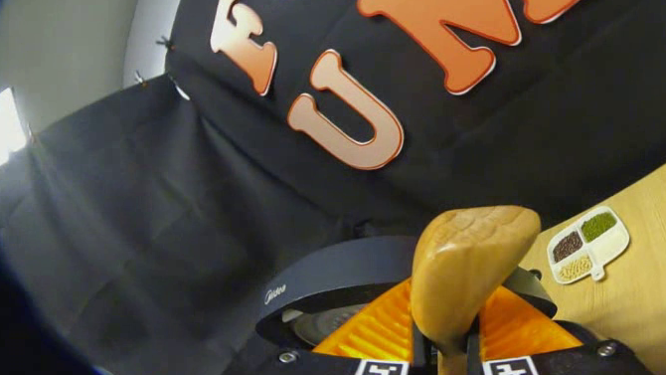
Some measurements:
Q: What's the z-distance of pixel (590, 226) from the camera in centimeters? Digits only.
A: 46.0
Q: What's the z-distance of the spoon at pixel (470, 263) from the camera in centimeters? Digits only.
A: 8.0
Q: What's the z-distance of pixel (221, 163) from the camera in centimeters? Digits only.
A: 105.0
